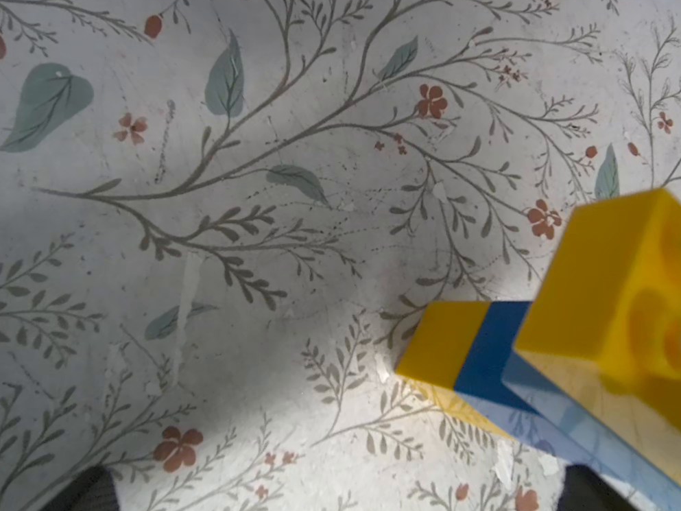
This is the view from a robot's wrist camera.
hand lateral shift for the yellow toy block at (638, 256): 4.9 cm to the right
